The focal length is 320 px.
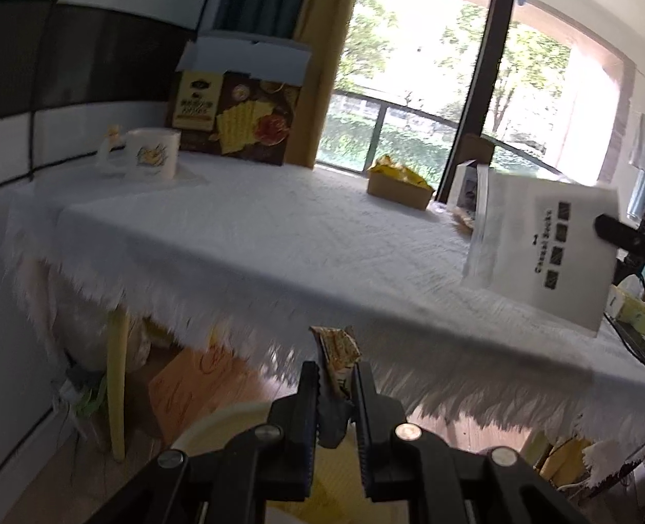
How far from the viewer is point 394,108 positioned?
2.19 metres

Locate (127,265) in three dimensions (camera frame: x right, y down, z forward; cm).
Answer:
(-22.0, 0.0, 30.8)

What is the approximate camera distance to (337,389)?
4.32 inches

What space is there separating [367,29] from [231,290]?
2.60m

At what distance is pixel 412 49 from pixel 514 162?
118.6cm

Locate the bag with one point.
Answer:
(542,253)

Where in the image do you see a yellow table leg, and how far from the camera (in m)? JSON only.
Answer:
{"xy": [115, 381], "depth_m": 0.516}

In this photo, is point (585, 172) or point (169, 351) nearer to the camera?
point (169, 351)

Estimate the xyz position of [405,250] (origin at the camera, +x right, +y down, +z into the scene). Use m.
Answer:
(0.113, -0.016, 0.421)

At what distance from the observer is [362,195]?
67.8 centimetres

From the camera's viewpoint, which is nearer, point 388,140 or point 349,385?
point 349,385

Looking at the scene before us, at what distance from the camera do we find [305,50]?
0.70 metres

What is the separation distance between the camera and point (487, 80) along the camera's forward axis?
2.452ft

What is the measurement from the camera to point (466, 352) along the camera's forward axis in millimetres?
261

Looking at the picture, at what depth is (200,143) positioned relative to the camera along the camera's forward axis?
0.71 meters

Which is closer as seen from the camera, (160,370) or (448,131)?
(160,370)

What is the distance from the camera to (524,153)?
6.614ft

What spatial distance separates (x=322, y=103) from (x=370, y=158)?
1695 millimetres

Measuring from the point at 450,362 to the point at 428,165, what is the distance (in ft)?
7.56
